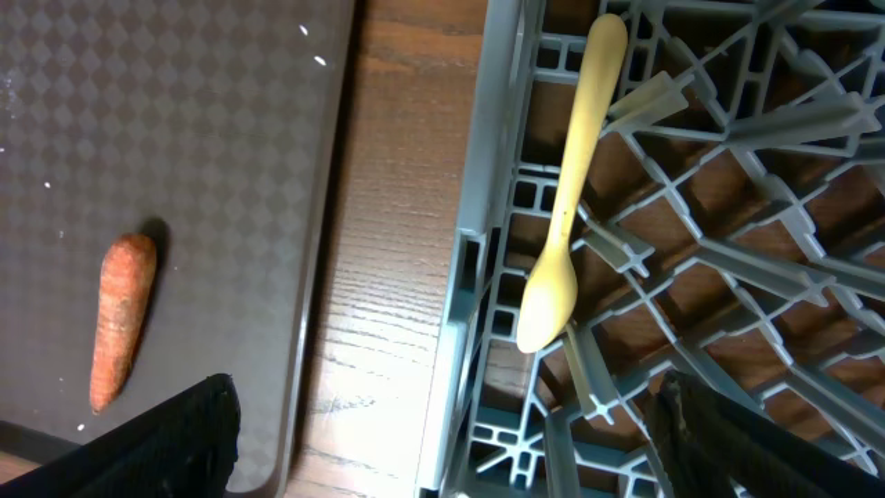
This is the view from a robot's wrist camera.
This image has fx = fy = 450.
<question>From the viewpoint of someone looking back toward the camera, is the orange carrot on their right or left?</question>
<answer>right</answer>
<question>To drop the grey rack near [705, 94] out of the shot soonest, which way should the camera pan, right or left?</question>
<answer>left</answer>
